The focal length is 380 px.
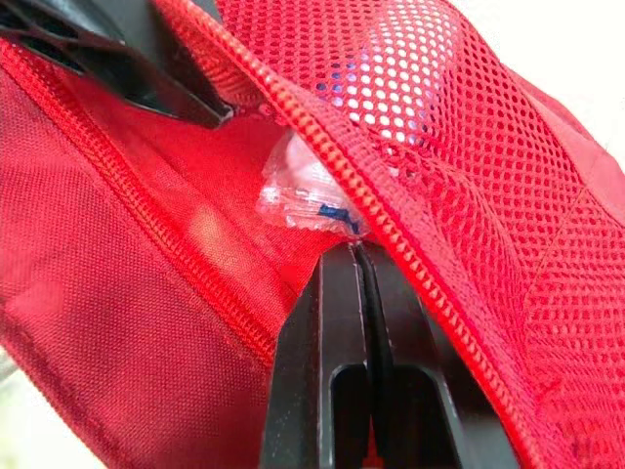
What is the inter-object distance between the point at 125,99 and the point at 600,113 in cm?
20.6

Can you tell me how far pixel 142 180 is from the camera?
0.328 ft

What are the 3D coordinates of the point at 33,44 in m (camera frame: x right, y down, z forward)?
(-0.061, -0.041, 0.081)

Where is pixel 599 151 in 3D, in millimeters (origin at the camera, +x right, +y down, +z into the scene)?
(114, -33, 150)

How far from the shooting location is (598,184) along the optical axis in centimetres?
13.6

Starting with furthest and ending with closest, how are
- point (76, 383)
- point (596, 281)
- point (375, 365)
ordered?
point (596, 281) → point (76, 383) → point (375, 365)

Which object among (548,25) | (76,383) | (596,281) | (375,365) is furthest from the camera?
(548,25)

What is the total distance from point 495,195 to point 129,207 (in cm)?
10.0

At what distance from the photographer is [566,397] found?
0.085 metres

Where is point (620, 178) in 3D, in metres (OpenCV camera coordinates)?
(0.123, -0.023, 0.150)

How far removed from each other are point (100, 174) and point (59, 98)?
22 millimetres

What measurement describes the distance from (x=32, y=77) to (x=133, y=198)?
3.9 cm

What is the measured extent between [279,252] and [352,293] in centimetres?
3.5

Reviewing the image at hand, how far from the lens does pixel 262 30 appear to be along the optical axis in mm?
97

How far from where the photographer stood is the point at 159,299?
0.094 meters

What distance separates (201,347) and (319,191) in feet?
0.157

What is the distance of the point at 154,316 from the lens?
0.302 feet

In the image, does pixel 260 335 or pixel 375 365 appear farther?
pixel 260 335

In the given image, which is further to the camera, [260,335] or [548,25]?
[548,25]

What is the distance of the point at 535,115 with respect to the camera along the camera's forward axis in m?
0.129

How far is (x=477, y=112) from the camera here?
116mm

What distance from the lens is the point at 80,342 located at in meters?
0.086
